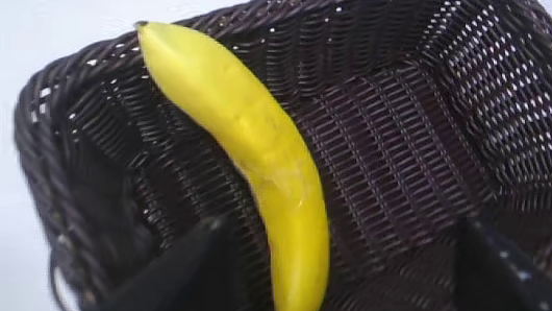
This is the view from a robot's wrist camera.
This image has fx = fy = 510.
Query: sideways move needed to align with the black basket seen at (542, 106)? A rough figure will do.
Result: Right: 118 millimetres.
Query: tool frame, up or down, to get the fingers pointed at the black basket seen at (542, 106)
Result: Down.
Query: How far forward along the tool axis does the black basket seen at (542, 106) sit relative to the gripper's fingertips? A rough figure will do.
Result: ~184 millimetres.
